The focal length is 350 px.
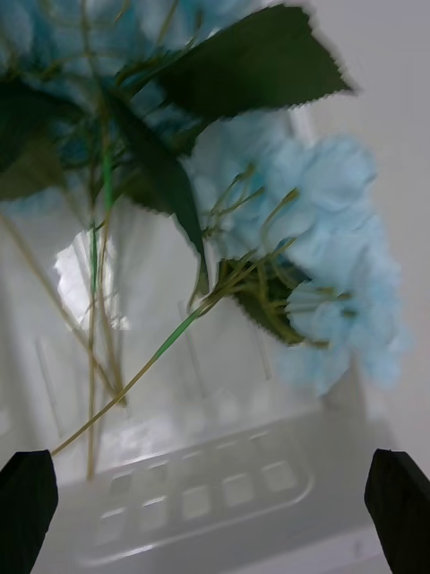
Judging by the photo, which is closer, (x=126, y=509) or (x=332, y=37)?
(x=126, y=509)

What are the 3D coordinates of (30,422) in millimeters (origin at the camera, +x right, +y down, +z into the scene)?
(-136, 101, 260)

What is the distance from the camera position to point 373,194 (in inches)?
11.45

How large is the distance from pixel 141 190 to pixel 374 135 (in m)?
0.20

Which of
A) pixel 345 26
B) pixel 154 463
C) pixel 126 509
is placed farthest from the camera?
pixel 345 26

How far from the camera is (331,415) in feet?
0.86

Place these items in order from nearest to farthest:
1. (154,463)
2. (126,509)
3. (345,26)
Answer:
(126,509) < (154,463) < (345,26)

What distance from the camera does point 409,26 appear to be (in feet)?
0.97

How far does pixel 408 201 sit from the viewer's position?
0.964 feet

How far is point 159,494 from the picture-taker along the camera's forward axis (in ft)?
0.74

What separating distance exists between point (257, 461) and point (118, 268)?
169mm

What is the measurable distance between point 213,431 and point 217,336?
0.07 m

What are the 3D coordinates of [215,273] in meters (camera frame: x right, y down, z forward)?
(0.002, -0.011, 0.273)

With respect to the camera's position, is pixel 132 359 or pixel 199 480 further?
pixel 132 359

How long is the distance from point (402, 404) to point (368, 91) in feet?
0.87

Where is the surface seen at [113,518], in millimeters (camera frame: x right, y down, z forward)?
(-61, 141, 211)

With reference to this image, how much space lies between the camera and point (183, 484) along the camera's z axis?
0.23 m

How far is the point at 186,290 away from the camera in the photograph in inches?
10.75

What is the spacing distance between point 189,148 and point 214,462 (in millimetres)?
223

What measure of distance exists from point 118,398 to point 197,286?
0.10 meters

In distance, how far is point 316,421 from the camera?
262 mm

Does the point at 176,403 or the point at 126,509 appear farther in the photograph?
the point at 176,403

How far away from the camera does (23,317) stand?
26.3cm
